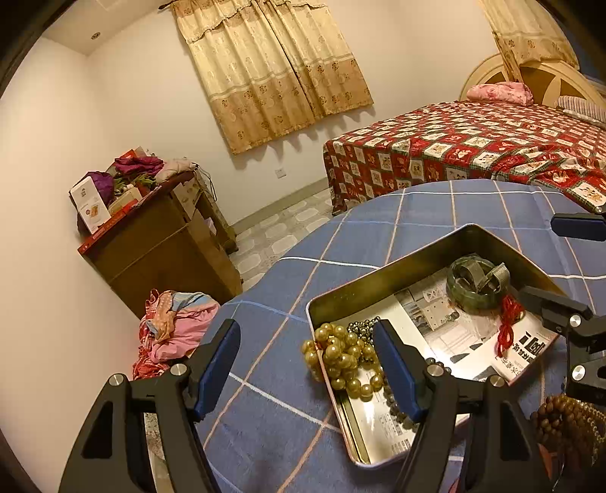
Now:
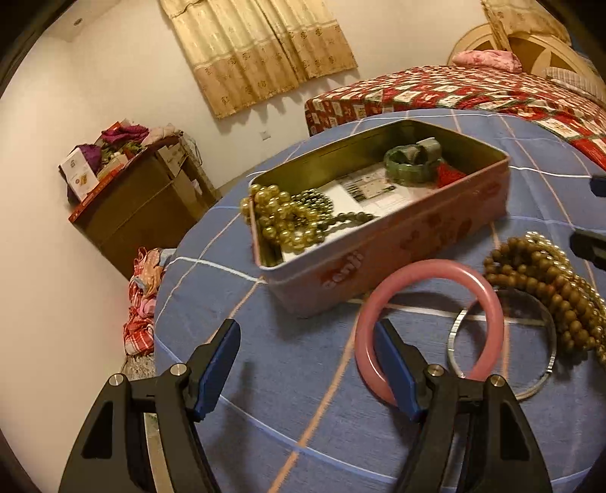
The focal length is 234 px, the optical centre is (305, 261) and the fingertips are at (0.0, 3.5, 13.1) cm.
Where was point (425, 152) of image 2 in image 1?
[495, 282]
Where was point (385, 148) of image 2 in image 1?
[447, 256]
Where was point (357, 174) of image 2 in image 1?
[417, 288]
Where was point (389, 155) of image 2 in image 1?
[453, 269]
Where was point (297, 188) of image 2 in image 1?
[354, 305]
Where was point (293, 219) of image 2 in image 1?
[359, 359]
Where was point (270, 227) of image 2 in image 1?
[339, 378]
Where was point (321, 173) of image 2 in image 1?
[379, 283]
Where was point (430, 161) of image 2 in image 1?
[497, 291]
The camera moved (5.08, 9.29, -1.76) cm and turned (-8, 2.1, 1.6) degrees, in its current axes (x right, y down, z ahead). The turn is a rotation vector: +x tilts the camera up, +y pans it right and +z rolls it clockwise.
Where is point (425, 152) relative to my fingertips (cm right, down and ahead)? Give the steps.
Match in image 1: (495, 282)
Lens distortion: too large to triangulate
Estimated depth ≈ 17.6 cm
Right of the camera ≈ 11.0 cm
Down from the camera ≈ -9.9 cm
Offset = (right, down, depth) - fingertips = (11.0, -9.9, 17.6) - (0.0, 3.5, 13.1) = (11.0, -13.4, 4.5) cm
Would closing now pinch that exact spot? no
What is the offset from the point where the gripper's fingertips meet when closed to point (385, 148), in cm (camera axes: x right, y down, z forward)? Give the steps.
Match in image 1: (447, 256)
Lens distortion: too large to triangulate
Estimated depth ≈ 24.1 cm
Right of the camera ≈ 9.5 cm
Down from the camera ≈ -13.3 cm
Offset = (right, down, depth) - fingertips = (9.5, -13.3, 24.1) - (0.0, 3.5, 13.1) = (9.5, -16.8, 11.0) cm
Would closing now pinch that exact spot? no
